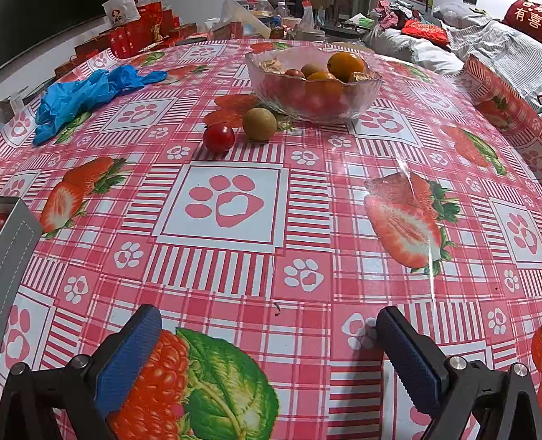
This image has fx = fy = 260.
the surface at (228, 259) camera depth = 13.1 centimeters
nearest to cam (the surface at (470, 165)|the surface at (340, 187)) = The surface at (340, 187)
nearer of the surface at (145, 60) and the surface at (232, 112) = The surface at (232, 112)
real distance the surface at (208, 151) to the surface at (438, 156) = 20.5 centimeters
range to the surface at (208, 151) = 18.9 centimeters
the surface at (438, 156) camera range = 20.0 centimeters
